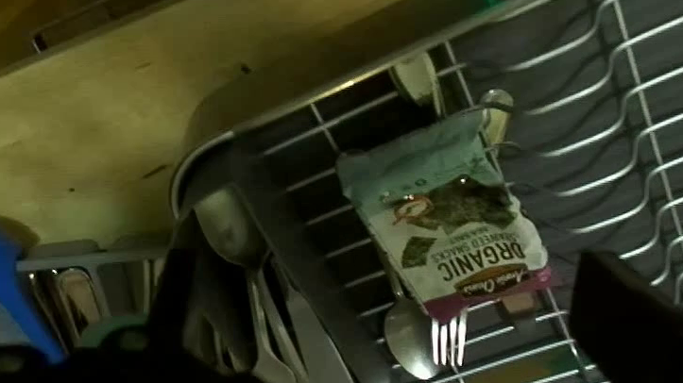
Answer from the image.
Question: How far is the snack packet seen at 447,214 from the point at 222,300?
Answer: ~14.1 cm

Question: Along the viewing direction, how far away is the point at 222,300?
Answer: ~38.1 cm

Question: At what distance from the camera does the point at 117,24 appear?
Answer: ~44.4 cm

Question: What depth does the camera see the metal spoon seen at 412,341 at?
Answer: ~50.2 cm

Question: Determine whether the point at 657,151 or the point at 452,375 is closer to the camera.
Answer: the point at 657,151

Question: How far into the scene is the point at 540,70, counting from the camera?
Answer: ~43.2 cm

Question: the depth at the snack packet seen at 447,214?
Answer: ~41.7 cm

